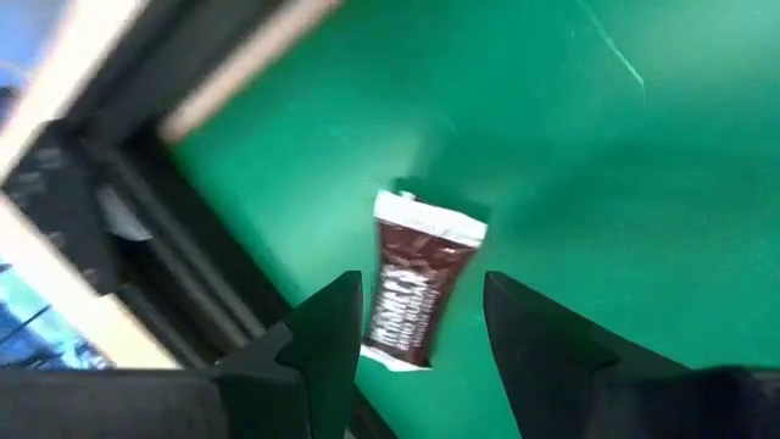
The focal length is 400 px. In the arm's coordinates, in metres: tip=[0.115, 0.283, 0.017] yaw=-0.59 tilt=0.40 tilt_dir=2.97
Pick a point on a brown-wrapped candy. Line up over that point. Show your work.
Brown-wrapped candy: pixel (414, 283)
Where the gripper would land: (442, 263)
Error right in the image ≈ -0.009 m
Error up in the image ≈ -0.010 m
Image right, in the arm's axes = (cos(yaw), sin(yaw)) = (cos(-0.59), sin(-0.59)) = (0.831, -0.556)
Image up, in the arm's axes = (-sin(yaw), cos(yaw)) = (0.556, 0.831)
Move = error right × image right + error up × image up = -0.009 × (0.831, -0.556) + (-0.010) × (0.556, 0.831) = (-0.013, -0.003) m
Goal = tip + move = (0.115, 0.283) + (-0.013, -0.003) = (0.102, 0.280) m
Distance to move = √((-0.013)² + (-0.003)²) = 0.013 m
Lined up before the move (within 0.02 m)? 0.013 < 0.02, so yes
